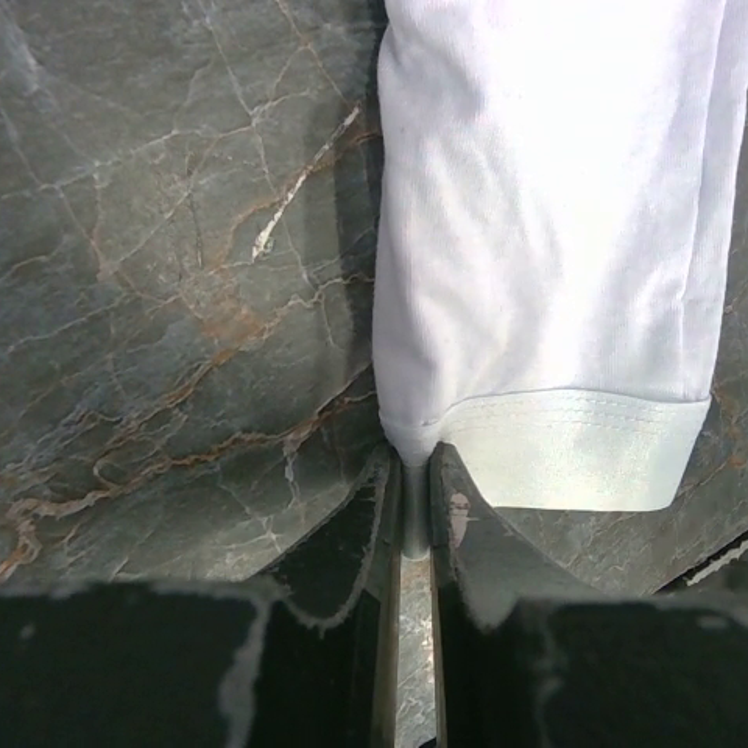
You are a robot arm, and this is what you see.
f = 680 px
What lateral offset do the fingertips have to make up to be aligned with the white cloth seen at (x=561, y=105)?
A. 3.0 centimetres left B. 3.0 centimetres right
B
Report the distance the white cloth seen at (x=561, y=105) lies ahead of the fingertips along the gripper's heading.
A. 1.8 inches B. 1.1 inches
A
